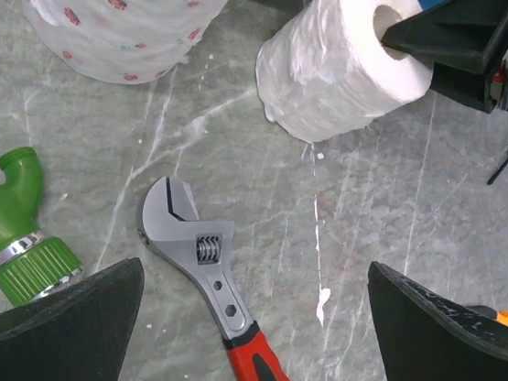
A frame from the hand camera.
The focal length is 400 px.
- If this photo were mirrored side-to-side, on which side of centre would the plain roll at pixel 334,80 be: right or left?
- left
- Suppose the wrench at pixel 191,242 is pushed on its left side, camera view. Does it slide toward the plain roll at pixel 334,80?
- yes
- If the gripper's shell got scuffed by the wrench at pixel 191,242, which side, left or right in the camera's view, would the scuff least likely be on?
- right
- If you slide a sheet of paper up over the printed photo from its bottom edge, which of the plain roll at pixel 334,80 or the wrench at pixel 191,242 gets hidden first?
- the wrench
